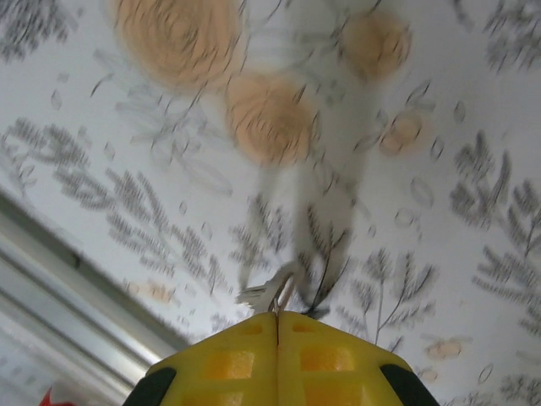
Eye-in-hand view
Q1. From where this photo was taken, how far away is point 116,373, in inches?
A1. 8.0 in

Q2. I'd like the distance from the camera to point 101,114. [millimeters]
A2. 117 mm

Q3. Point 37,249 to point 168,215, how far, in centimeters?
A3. 8.9 cm

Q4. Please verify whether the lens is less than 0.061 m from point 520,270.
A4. no

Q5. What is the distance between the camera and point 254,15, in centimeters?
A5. 9.3 cm

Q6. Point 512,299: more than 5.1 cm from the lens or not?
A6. yes

